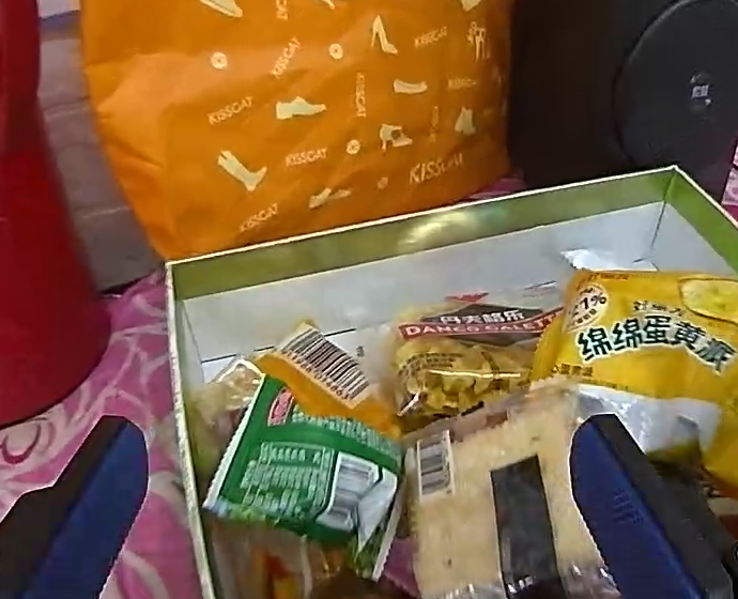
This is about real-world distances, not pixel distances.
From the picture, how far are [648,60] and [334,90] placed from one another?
165 millimetres

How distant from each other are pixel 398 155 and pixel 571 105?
0.104 m

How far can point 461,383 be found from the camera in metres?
0.255

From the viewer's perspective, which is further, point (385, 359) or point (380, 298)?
point (380, 298)

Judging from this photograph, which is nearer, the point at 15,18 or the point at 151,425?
the point at 15,18

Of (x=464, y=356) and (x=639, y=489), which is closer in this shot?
(x=639, y=489)

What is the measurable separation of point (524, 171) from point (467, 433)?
25.6 centimetres

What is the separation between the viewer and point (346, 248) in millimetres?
309

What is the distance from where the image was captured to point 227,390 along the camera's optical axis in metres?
0.280

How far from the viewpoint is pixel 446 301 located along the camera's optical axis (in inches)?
13.55

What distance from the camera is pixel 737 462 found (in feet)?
0.606

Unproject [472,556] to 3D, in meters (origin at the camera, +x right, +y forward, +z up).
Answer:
(0.033, 0.199, -0.083)

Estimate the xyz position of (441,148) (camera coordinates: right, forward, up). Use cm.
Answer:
(4.4, 39.0, 9.1)

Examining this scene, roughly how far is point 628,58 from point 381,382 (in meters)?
0.204

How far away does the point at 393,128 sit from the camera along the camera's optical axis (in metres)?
0.358

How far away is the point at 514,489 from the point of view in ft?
0.672

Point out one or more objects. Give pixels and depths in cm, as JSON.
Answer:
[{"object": "yellow packet", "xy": [678, 364], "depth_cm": 20.0}, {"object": "green-rimmed box", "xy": [700, 197], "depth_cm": 32.0}, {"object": "green packet", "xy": [309, 464], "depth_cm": 20.3}]

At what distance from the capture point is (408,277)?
1.087 ft
